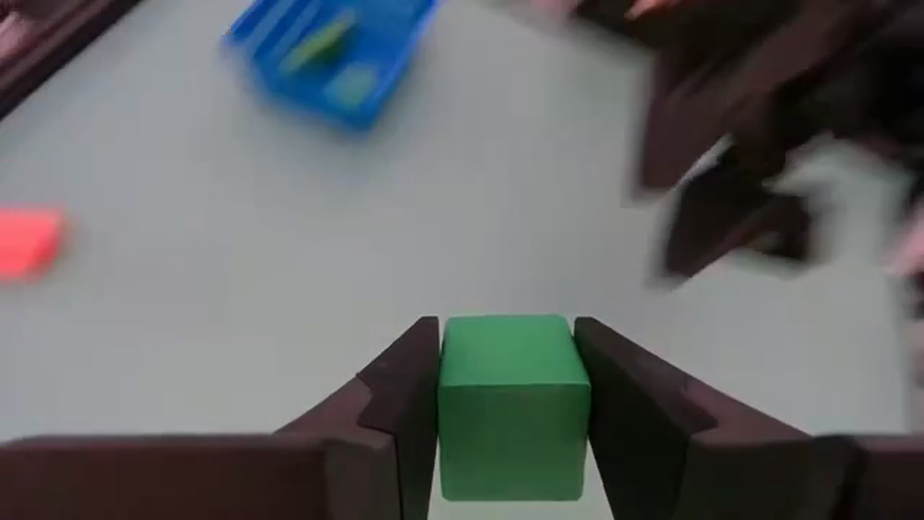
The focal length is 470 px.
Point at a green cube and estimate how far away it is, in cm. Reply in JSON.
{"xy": [513, 397], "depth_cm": 8.6}
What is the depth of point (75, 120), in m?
0.32
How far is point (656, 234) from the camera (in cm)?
38.4
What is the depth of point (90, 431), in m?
0.25
